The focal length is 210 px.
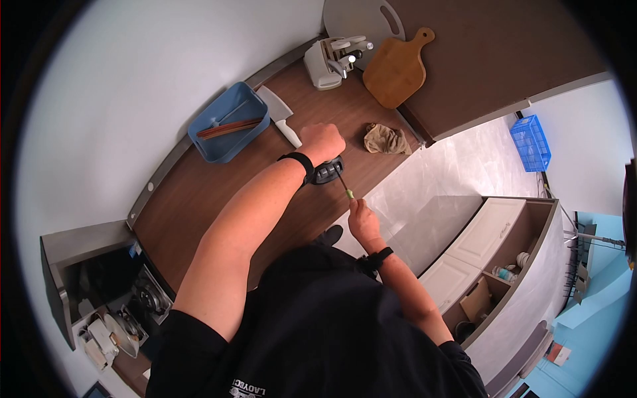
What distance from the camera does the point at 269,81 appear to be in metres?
0.60

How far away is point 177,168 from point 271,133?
365mm

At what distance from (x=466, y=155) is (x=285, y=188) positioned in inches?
71.56

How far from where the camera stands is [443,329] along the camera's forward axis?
30.2 centimetres

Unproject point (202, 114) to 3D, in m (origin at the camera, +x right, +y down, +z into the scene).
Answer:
(-0.389, -0.302, 0.504)

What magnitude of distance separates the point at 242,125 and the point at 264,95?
5.20 inches

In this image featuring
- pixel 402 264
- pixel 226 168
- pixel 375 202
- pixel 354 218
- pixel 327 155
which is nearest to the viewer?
pixel 327 155

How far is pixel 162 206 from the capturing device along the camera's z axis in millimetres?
580

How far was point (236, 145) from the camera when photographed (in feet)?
1.77

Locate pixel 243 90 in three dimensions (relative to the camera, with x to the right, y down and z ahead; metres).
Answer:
(-0.275, -0.395, 0.551)

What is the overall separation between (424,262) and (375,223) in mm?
1258

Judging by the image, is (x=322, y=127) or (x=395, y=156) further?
(x=395, y=156)

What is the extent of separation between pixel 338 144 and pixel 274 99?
354 millimetres

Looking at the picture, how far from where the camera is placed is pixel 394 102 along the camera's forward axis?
0.58 meters

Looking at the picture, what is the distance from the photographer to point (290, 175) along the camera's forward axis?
0.33 meters

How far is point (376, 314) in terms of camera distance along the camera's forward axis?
0.27 meters

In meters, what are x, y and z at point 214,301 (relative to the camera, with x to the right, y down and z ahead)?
(-0.120, 0.098, 0.180)

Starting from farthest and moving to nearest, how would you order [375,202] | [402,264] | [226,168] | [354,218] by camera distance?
1. [375,202]
2. [226,168]
3. [354,218]
4. [402,264]

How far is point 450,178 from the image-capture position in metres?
1.49

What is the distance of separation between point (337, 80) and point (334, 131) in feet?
1.07

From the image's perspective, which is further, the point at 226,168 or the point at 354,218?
the point at 226,168

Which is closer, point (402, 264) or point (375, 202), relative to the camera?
point (402, 264)

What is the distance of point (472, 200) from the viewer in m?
1.52
